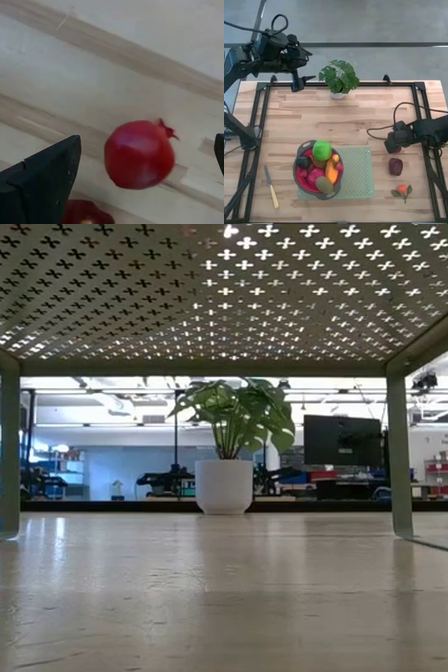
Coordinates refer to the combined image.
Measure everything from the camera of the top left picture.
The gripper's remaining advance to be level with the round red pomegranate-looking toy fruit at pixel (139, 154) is 0.006 m.
